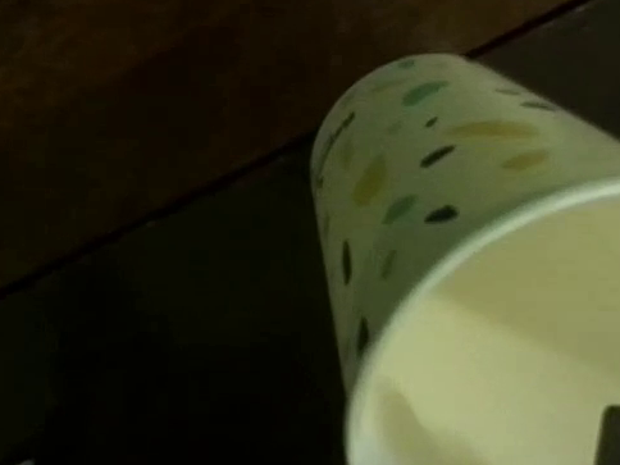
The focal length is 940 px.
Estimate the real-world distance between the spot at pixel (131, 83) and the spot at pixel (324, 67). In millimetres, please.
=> 52 mm.
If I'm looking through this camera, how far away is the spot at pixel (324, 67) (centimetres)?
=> 26.3 cm.
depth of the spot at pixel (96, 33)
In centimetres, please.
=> 24.8 cm.
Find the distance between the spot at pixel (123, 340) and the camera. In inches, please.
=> 11.4 in.
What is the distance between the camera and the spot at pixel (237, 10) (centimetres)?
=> 25.2 cm.
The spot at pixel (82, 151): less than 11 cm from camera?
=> No.
